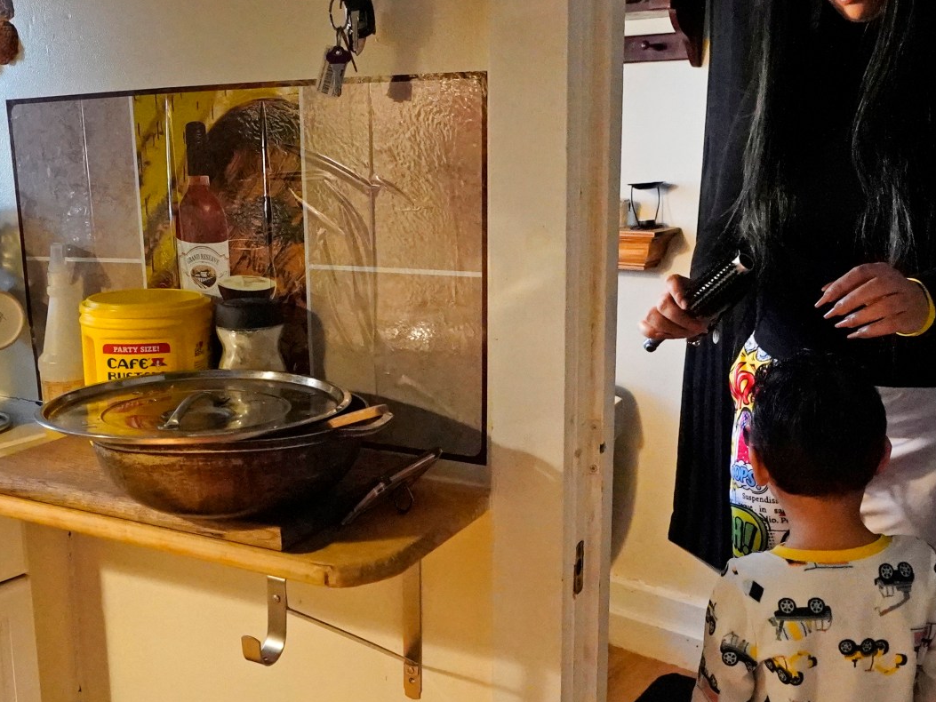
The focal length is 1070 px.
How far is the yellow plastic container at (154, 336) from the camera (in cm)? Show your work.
Opposite edges: (80, 336), (211, 336)
True size ≈ 15.3 cm
Size in pixels = 211 − 80 = 131 px
Distance from the camera = focal length × true size ÷ size in pixels = 1070 × 15.3 ÷ 131 = 125.0 cm
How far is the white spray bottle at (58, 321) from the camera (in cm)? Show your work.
Opposite edges: (59, 242), (58, 395)
True size ≈ 20.3 cm
Size in pixels = √((59 − 58)² + (395 − 242)²) = 153 px
Distance from the camera = focal length × true size ÷ size in pixels = 1070 × 20.3 ÷ 153 = 142.0 cm
